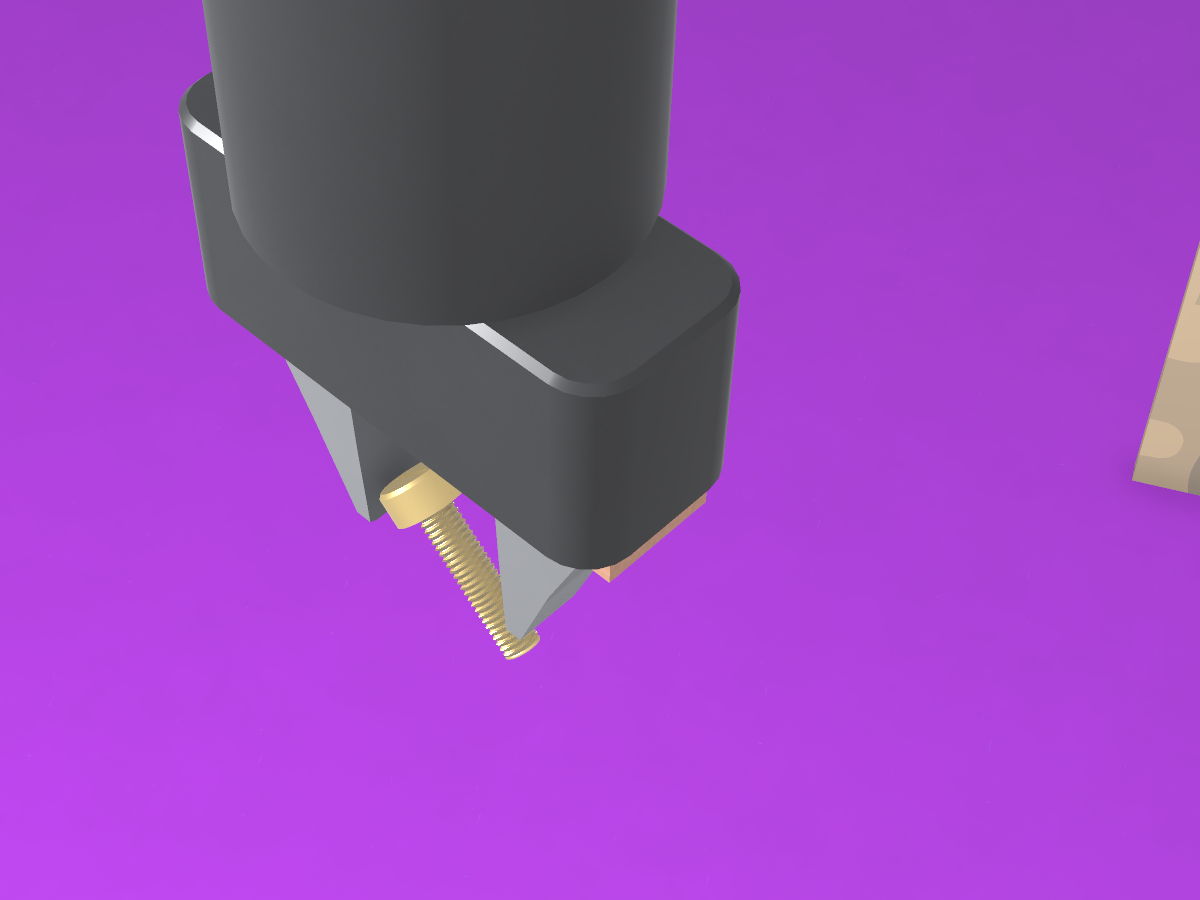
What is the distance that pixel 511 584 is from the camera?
374 millimetres

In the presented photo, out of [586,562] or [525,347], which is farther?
[586,562]

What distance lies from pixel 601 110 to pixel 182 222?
185.5 cm

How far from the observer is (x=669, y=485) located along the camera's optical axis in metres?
0.333

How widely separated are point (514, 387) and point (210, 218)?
7.1 cm

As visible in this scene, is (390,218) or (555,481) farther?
(555,481)

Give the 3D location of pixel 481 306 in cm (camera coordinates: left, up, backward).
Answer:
(1.7, 2.0, -30.4)

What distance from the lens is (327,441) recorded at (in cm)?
39.4

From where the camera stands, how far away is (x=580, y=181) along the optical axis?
11.59 inches

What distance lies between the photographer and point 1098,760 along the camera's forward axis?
5.509 ft

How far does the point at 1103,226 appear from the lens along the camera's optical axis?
209.0cm

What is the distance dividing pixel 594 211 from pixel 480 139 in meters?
0.026

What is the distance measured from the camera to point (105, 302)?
201.5 cm

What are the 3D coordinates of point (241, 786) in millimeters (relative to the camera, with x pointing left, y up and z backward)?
(279, -262, -1660)

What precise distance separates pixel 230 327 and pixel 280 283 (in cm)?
167.4

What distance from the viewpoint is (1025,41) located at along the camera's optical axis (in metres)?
2.283

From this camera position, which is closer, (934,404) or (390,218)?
(390,218)
